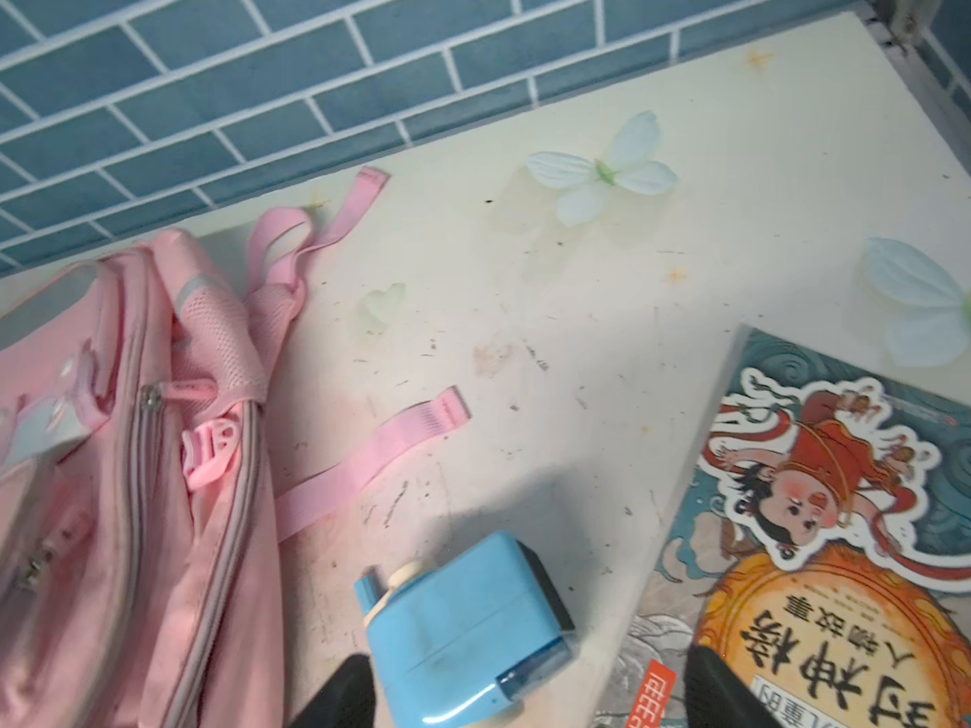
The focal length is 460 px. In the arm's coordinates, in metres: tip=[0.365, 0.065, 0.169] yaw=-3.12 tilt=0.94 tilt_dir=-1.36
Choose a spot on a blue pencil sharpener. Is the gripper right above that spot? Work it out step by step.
Blue pencil sharpener: pixel (466, 634)
Going straight down, the gripper lands at: (596, 658)
Error right in the picture ≈ -0.048 m
Error up in the picture ≈ 0.010 m
Picture right, in the arm's axes = (cos(yaw), sin(yaw)) = (cos(-3.12), sin(-3.12)) = (-1.000, -0.022)
Picture up, in the arm's axes = (-sin(yaw), cos(yaw)) = (0.022, -1.000)
Move = error right × picture right + error up × picture up = -0.048 × (-1.000, -0.022) + 0.010 × (0.022, -1.000) = (0.048, -0.009) m
New position = tip + move = (0.365, 0.065) + (0.048, -0.009) = (0.413, 0.056) m
Length of the move = √(0.048² + (-0.009)²) = 0.049 m
Lined up (within 0.02 m)? 0.049 ≥ 0.02, so no
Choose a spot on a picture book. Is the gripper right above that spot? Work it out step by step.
Picture book: pixel (885, 584)
Going straight down, the gripper lands at: (596, 658)
Error right in the picture ≈ 0.138 m
Error up in the picture ≈ 0.030 m
Picture right, in the arm's axes = (cos(yaw), sin(yaw)) = (cos(-3.12), sin(-3.12)) = (-1.000, -0.022)
Picture up, in the arm's axes = (-sin(yaw), cos(yaw)) = (0.022, -1.000)
Move = error right × picture right + error up × picture up = 0.138 × (-1.000, -0.022) + 0.030 × (0.022, -1.000) = (-0.137, -0.033) m
New position = tip + move = (0.365, 0.065) + (-0.137, -0.033) = (0.228, 0.032) m
Length of the move = √((-0.137)² + (-0.033)²) = 0.141 m
Lined up (within 0.02 m)? 0.141 ≥ 0.02, so no
